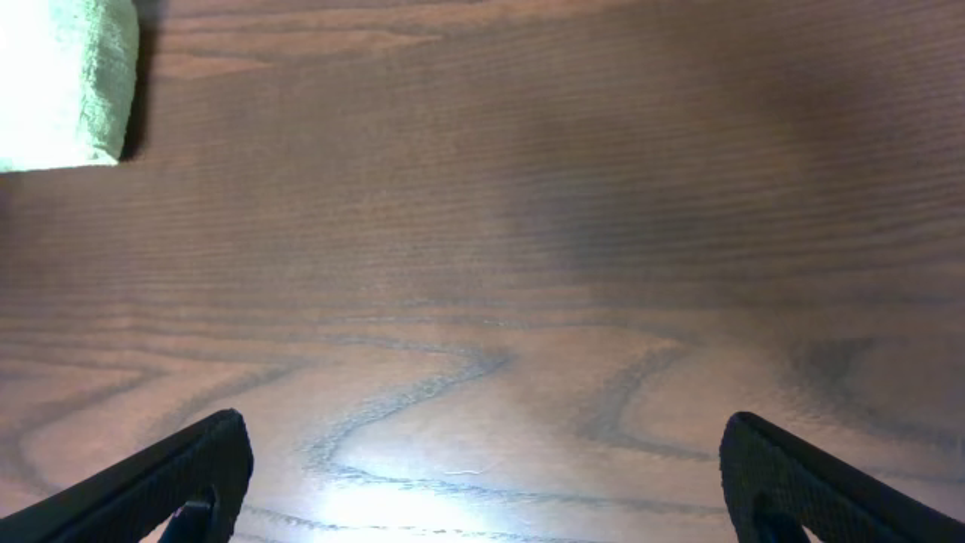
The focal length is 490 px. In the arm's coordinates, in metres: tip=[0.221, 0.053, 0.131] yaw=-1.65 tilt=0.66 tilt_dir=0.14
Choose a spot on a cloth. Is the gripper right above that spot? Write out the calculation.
Cloth: at (68, 38)
Going straight down, the gripper lands at: (529, 406)
Error right in the picture: about -0.247 m
Error up in the picture: about 0.195 m
Picture right, in the arm's axes = (cos(yaw), sin(yaw)) = (cos(-1.65), sin(-1.65)) = (-0.079, -0.997)
Picture up, in the arm's axes = (-sin(yaw), cos(yaw)) = (0.997, -0.079)
Move = error right * picture right + error up * picture up = -0.247 * (-0.079, -0.997) + 0.195 * (0.997, -0.079) = (0.214, 0.231) m
New position = tip + move = (0.221, 0.053) + (0.214, 0.231) = (0.435, 0.284) m
Distance to move = sqrt(0.214^2 + 0.231^2) = 0.315 m
Lined up (within 0.02 m)? 0.315 >= 0.02, so no
